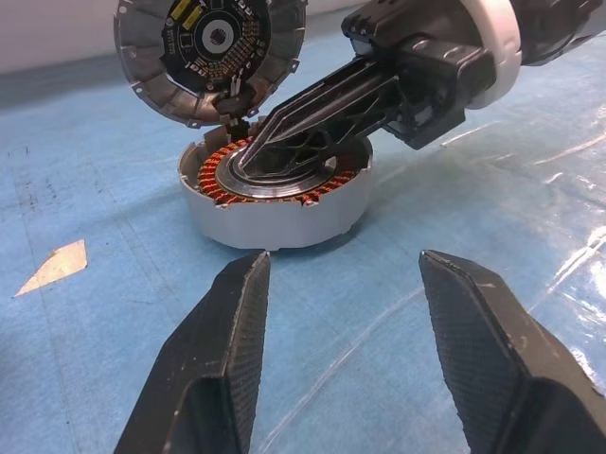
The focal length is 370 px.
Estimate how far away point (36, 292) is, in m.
0.164
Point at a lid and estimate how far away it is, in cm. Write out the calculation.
Position in the image: (204, 61)
Edge pixels: (122, 63), (297, 63)
Size in the image = 297 - 122 = 175 px
Real size ≈ 8.9 cm
Distance from the camera = focal length · real size / size in the image = 370 · 8.9 / 175 = 18.8 cm
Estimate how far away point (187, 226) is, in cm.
19.7
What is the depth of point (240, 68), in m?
0.191
